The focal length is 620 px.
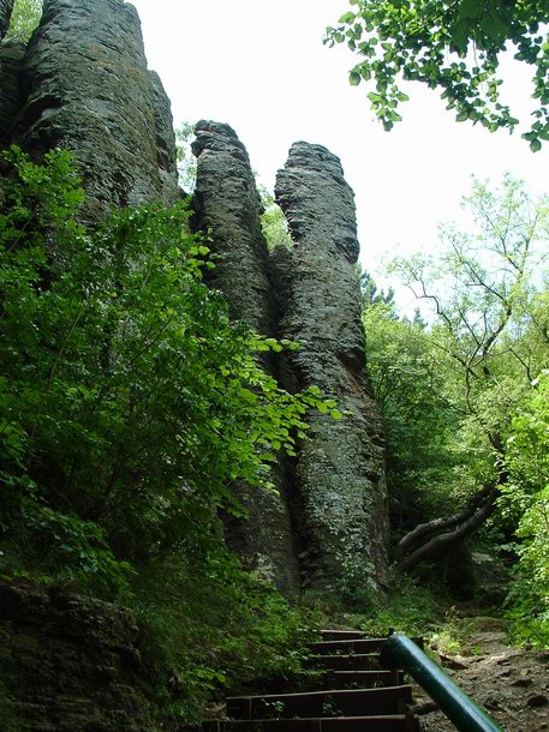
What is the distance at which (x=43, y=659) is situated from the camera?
2.94m

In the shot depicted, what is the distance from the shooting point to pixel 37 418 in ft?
11.9

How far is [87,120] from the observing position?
1021 cm

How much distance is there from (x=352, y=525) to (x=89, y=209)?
273 inches

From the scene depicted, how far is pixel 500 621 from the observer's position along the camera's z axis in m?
11.6

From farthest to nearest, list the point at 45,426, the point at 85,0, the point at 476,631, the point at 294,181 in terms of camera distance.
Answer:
the point at 294,181, the point at 85,0, the point at 476,631, the point at 45,426

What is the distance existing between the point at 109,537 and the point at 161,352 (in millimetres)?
1517

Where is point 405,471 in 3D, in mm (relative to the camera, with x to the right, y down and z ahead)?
(3671, 2947, 17406)

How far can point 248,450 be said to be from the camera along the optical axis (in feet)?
15.3

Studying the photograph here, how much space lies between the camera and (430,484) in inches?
662

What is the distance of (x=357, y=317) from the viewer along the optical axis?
1445cm

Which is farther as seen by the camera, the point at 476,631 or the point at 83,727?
the point at 476,631

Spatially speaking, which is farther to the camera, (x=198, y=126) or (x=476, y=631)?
(x=198, y=126)

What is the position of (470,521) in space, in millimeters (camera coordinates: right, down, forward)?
(4903, 3895, 15547)

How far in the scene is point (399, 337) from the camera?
66.1 ft

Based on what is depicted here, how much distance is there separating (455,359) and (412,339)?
5.00 ft

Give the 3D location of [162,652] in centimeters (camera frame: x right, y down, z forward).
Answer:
(-66, 170, 368)

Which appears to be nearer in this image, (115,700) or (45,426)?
(115,700)

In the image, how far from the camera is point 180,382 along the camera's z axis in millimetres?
4469

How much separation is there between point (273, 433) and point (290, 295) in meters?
9.85

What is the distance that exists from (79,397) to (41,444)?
1.31ft

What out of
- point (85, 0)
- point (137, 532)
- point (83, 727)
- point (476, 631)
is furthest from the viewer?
point (85, 0)

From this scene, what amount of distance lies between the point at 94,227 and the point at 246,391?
5011 mm
